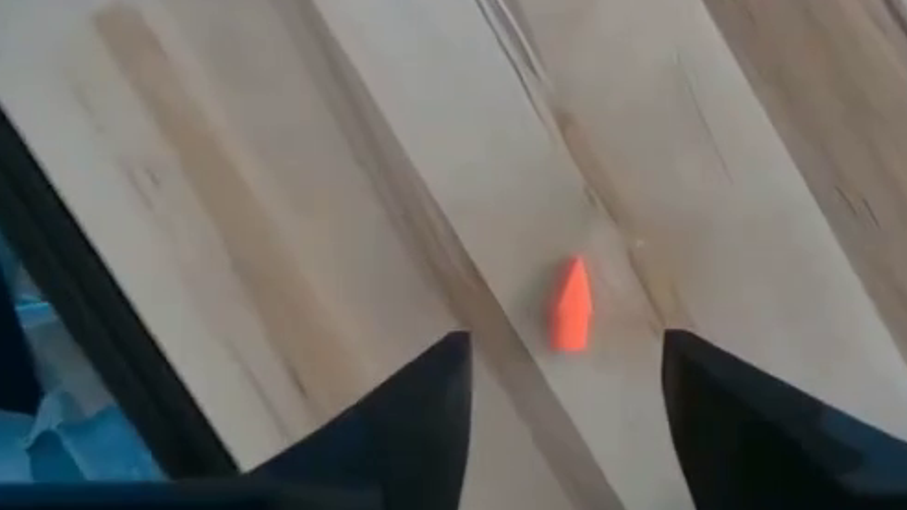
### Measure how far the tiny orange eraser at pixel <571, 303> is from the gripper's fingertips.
The gap is 2.2 inches.

